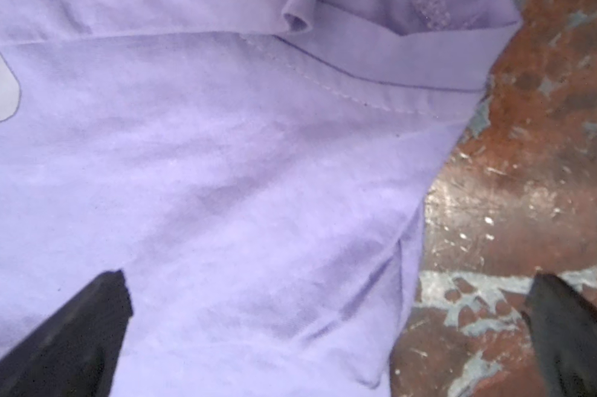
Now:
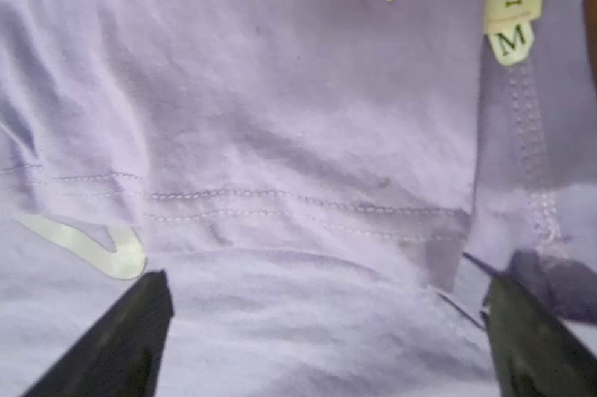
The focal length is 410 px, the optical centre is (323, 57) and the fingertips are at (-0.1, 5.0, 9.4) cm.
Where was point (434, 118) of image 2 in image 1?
out of view
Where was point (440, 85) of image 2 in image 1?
out of view
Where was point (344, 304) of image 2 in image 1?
[223, 100]
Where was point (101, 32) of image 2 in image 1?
out of view
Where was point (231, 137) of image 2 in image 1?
out of view
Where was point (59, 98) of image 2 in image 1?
out of view
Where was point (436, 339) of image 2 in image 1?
[315, 111]
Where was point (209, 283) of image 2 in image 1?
[86, 108]
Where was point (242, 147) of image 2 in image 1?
out of view
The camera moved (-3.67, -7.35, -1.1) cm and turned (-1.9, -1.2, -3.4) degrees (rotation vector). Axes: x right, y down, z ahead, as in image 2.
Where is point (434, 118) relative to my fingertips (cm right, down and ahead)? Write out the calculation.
Same point in image 1: out of view, so can't triangulate
Estimated depth ≈ 11.6 cm
Right of the camera = (x - centre x) × depth / focal length = (434 - 323) × 11.6 / 410 = 3.1 cm
Down from the camera = (y - centre y) × depth / focal length = (118 - 57) × 11.6 / 410 = 1.7 cm
Offset = (right, down, depth) - fingertips = (3.1, 1.7, 11.6) - (-0.1, 5.0, 9.4) = (3.2, -3.3, 2.2) cm
If I closed now, would that point be between the fingertips? no
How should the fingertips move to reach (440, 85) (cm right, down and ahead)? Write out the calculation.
Same point in image 1: out of view, so can't triangulate
Estimated depth ≈ 11.4 cm
Right of the camera = (x - centre x) × depth / focal length = (440 - 323) × 11.4 / 410 = 3.3 cm
Down from the camera = (y - centre y) × depth / focal length = (85 - 57) × 11.4 / 410 = 0.8 cm
Offset = (right, down, depth) - fingertips = (3.3, 0.8, 11.4) - (-0.1, 5.0, 9.4) = (3.4, -4.2, 2.0) cm
If I closed now, would that point be between the fingertips? no
